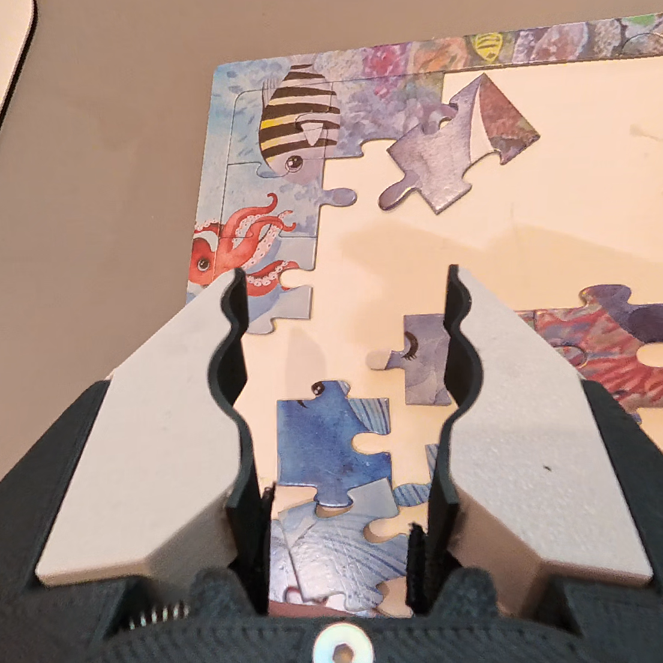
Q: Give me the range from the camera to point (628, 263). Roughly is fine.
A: 16 centimetres
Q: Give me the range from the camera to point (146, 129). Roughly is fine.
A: 24 centimetres
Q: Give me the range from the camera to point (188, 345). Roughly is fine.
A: 10 centimetres
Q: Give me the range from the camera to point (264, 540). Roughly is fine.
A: 20 centimetres
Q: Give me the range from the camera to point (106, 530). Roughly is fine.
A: 7 centimetres
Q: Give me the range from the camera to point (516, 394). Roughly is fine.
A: 9 centimetres
